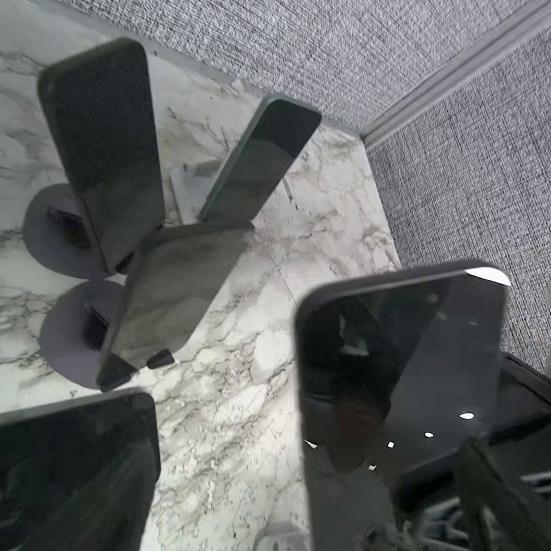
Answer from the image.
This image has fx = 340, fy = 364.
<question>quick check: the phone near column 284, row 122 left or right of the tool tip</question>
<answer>That's left.</answer>
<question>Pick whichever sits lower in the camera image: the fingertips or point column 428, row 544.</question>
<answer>Point column 428, row 544 is lower in the camera image.</answer>
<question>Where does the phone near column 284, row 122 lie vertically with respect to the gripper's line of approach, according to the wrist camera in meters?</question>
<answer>Should be 0.059 m up.</answer>
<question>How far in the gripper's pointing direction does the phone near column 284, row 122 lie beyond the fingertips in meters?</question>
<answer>0.258 m in the pointing direction.</answer>
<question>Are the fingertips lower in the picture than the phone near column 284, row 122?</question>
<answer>Yes.</answer>
